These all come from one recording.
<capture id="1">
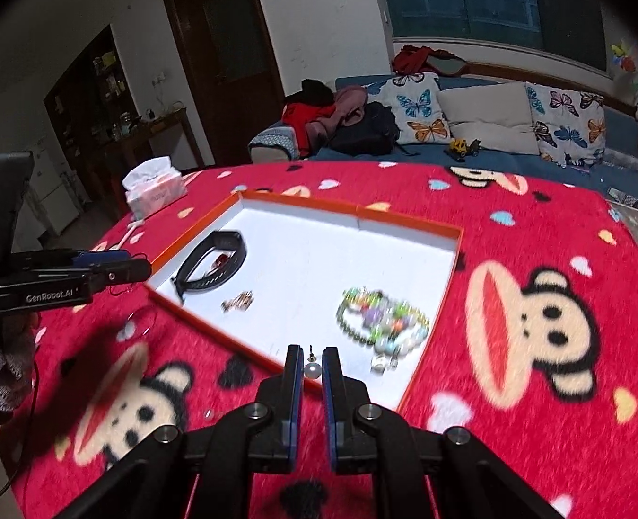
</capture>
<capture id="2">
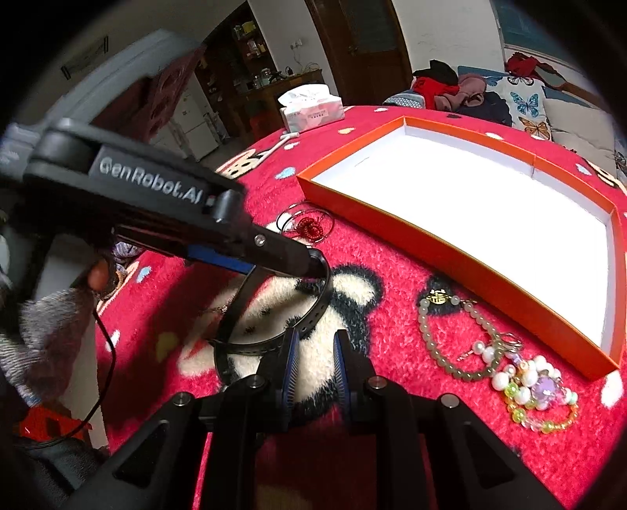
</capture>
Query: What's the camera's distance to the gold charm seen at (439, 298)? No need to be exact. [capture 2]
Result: The camera is 13 centimetres from the gold charm seen at (439, 298).
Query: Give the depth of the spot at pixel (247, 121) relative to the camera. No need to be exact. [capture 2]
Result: 229 centimetres from the camera.
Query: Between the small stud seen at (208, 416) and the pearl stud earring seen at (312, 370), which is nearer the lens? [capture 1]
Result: The pearl stud earring is the nearer one.
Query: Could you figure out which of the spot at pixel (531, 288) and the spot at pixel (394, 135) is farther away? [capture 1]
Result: the spot at pixel (394, 135)
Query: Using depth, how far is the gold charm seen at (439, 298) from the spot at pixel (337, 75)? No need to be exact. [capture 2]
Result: Approximately 261 centimetres.
